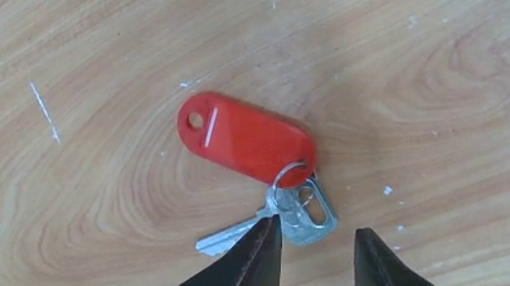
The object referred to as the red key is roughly 5.0 centimeters long.
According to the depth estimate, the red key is 16.2 centimeters from the camera.
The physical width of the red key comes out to 2.2 centimeters.
